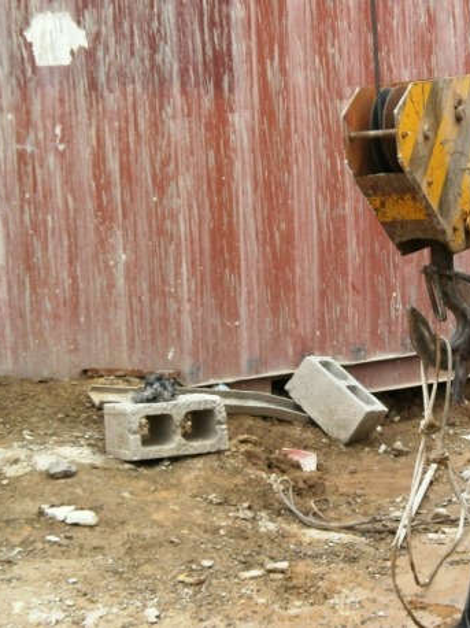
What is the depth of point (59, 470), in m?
6.816
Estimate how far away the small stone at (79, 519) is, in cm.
642.6
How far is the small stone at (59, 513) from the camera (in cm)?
645.7
